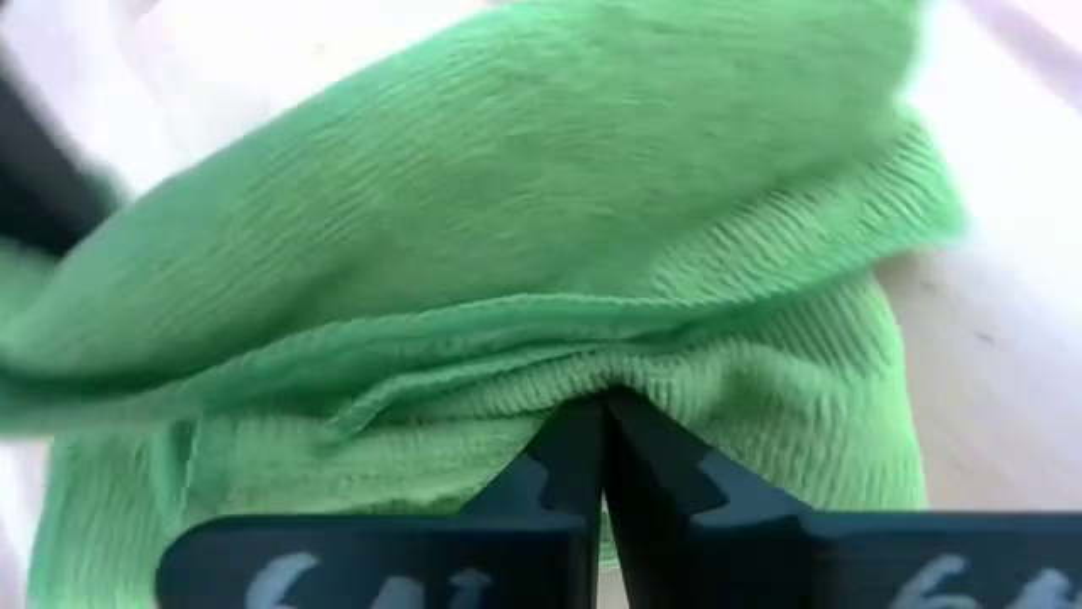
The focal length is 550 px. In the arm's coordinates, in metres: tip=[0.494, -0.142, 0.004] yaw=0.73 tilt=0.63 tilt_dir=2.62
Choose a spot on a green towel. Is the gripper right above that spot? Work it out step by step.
Green towel: pixel (567, 376)
Going straight down, the gripper lands at: (598, 407)
Gap right in the picture ~ -0.003 m
Gap up in the picture ~ 0.004 m
Picture right, in the arm's axes = (cos(yaw), sin(yaw)) = (cos(0.73), sin(0.73)) = (0.745, 0.667)
Picture up, in the arm's axes = (-sin(yaw), cos(yaw)) = (-0.667, 0.745)
Move = gap right * picture right + gap up * picture up = -0.003 * (0.745, 0.667) + 0.004 * (-0.667, 0.745) = (-0.005, 0.001) m
Target = tip + move = (0.494, -0.142) + (-0.005, 0.001) = (0.489, -0.141) m
Distance to move = sqrt((-0.005)**2 + 0.001**2) = 0.005 m
Lined up (within 0.02 m)? 0.005 < 0.02, so yes
